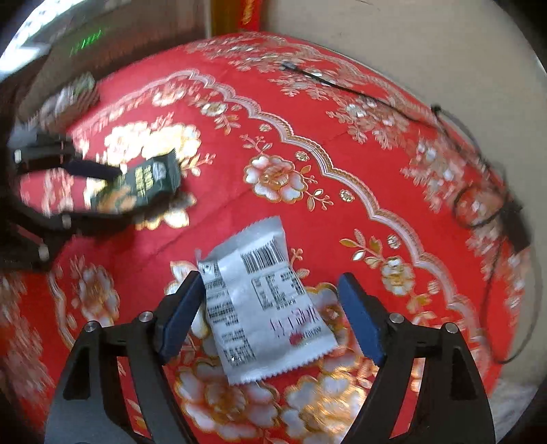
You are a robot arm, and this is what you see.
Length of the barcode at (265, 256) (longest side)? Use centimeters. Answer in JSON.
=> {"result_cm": 2.0}
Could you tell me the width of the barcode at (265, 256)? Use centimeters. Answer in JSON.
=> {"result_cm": 1.2}
